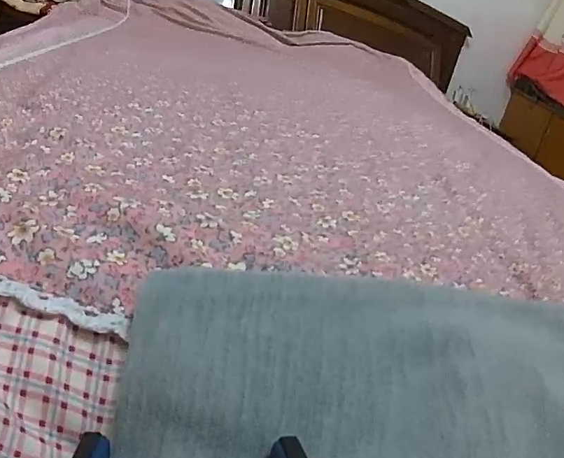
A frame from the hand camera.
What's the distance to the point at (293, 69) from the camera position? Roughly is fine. 79cm
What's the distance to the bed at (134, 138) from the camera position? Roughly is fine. 25cm
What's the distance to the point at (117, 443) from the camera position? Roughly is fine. 9cm
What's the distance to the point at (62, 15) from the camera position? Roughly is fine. 117cm
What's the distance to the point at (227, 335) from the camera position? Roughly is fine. 13cm
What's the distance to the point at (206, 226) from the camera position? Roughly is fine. 18cm
